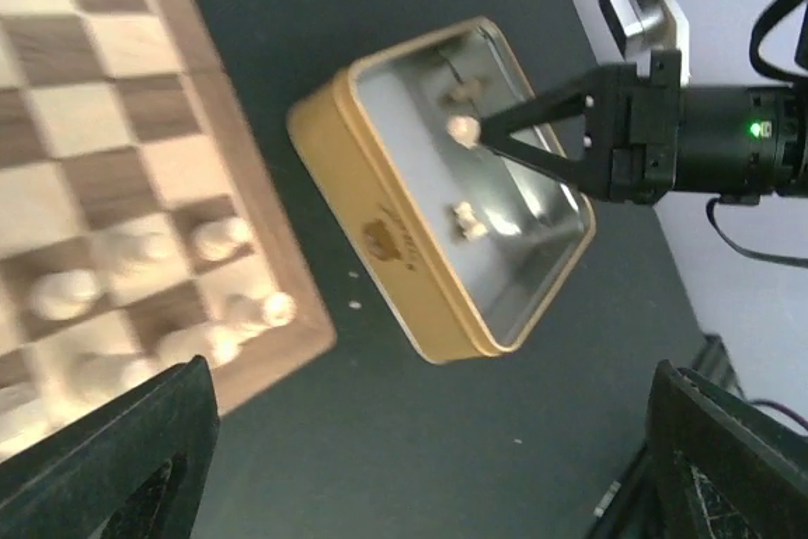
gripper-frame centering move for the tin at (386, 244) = 2.8 centimetres to the left, 8.3 centimetres down
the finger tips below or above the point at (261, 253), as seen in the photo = Below
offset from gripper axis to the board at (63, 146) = 14.0 centimetres to the left, 0.3 centimetres up
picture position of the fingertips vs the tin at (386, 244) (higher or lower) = Lower
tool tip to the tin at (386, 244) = 21.8 centimetres
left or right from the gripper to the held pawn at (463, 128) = Right
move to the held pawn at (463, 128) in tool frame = 1.6 centimetres to the right, 2.4 centimetres down, 23.0 centimetres forward
